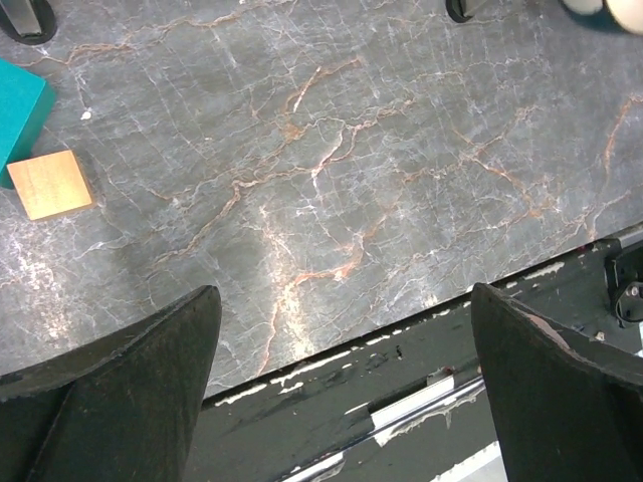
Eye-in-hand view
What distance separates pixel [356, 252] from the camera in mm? 278 millimeters.
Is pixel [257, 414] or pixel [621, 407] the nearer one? Pixel [621, 407].
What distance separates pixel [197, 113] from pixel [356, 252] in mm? 124 millimeters.
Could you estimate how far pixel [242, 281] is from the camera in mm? 252 millimeters.
